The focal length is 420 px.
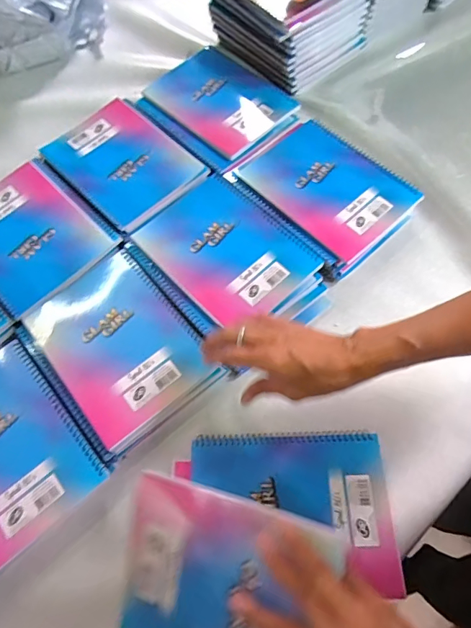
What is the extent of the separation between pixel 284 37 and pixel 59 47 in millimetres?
411

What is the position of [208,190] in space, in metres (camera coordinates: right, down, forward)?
(-0.036, -0.166, 0.564)

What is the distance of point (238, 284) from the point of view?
502 mm

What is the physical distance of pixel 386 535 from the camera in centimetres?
40.1

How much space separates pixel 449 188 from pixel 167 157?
1.289 ft

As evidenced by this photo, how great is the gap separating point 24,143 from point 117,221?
25.7 centimetres

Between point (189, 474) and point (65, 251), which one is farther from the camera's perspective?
point (65, 251)

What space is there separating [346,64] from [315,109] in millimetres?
119

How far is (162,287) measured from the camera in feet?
1.677

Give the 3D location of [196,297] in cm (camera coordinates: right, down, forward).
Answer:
(-4.6, -2.0, 49.8)

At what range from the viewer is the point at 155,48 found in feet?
2.478

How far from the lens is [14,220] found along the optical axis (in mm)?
559

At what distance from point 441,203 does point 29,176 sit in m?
0.565

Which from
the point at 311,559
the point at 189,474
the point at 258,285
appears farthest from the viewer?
the point at 258,285

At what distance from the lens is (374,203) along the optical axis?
543 mm

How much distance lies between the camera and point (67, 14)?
72.1cm

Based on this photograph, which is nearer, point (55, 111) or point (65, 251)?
point (65, 251)

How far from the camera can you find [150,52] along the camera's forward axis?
2.456ft

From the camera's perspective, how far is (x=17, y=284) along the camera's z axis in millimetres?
518

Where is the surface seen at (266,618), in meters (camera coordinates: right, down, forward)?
(0.022, 0.222, 0.306)

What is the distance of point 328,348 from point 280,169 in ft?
0.990

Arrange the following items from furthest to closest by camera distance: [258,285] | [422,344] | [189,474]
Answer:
[258,285]
[189,474]
[422,344]

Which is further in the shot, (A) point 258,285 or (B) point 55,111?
(B) point 55,111
